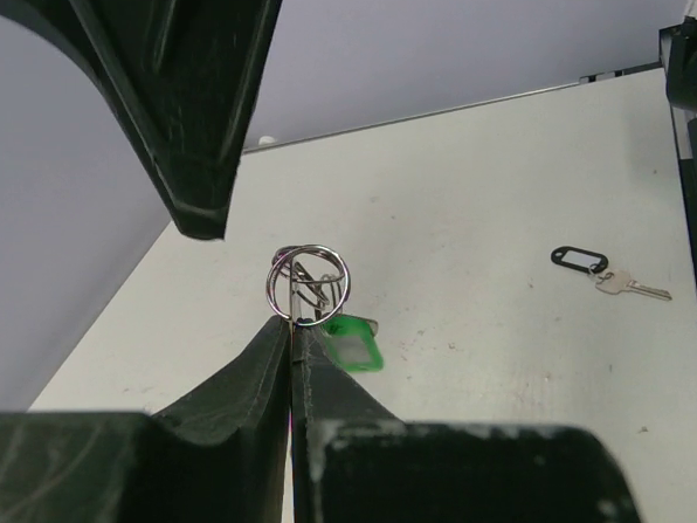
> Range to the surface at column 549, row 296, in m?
0.443 m
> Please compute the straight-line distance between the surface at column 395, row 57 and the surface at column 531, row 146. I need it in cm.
28.3 cm
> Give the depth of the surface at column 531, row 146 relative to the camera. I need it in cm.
60.7 cm
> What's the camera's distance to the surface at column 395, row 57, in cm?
77.8 cm
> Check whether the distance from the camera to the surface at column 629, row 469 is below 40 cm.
yes
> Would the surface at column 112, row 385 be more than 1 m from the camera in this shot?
no
